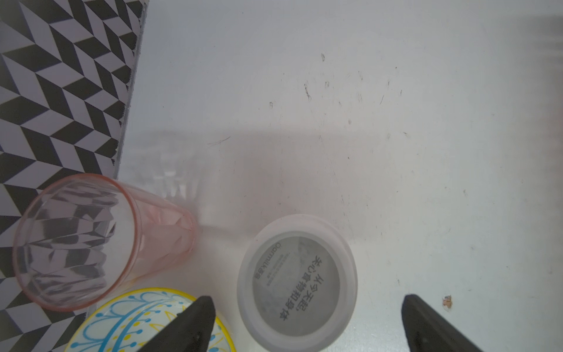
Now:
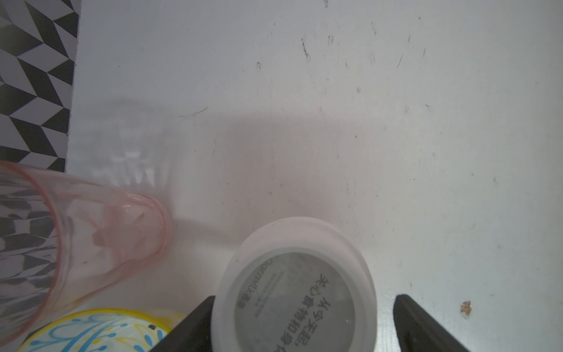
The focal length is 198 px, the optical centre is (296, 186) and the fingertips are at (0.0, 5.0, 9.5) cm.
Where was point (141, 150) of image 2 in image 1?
[177, 170]
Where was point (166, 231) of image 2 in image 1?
[194, 235]
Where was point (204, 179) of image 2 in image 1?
[226, 192]
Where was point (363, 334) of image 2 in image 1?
[344, 303]
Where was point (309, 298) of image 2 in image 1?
[307, 274]
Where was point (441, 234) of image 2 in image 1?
[422, 236]
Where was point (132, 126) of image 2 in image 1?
[170, 151]
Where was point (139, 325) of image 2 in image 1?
[180, 305]
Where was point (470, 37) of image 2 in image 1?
[437, 82]
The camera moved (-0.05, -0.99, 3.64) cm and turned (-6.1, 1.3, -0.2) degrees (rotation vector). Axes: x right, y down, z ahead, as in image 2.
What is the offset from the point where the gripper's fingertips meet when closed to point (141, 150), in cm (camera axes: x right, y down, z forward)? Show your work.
Match in image 1: (177, 170)
Lens distortion: small
Corrected for the turn = (177, 170) rotated by (6.1, -1.3, 0.2) degrees = (169, 148)
Disparity in x = 169 - 141 = 28 px
Pixels from centre = 169 - 296 = -127 px
Depth = (focal length · move right - pixels from centre · move ahead) / disparity = (198 · (-0.05) - (-127) · 3.64) / 28 = (-9.9 - (-462.28)) / 28 = 452.38 / 28 = 16.2 cm
Right of the camera ≈ -12.8 cm
Down from the camera ≈ -2.8 cm
From the fingertips = (right, down, depth) - fingertips = (-12.8, -2.8, 16.2) - (0.0, 5.0, 9.5) = (-12.8, -7.8, 6.7) cm
Between the fingers? no
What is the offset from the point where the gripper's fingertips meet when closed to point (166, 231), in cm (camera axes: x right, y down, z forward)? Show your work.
Match in image 1: (194, 235)
Lens distortion: small
Corrected for the turn = (194, 235) rotated by (6.1, -1.3, 0.2) degrees = (190, 213)
Disparity in x = 190 - 166 = 24 px
Pixels from centre = 190 - 296 = -106 px
Depth = (focal length · move right - pixels from centre · move ahead) / disparity = (198 · (-0.05) - (-106) · 3.64) / 24 = (-9.9 - (-385.84)) / 24 = 375.94 / 24 = 15.7 cm
Right of the camera ≈ -10.4 cm
Down from the camera ≈ 3.4 cm
From the fingertips = (right, down, depth) - fingertips = (-10.4, 3.4, 15.7) - (0.0, 5.0, 9.5) = (-10.4, -1.6, 6.2) cm
Between the fingers? no
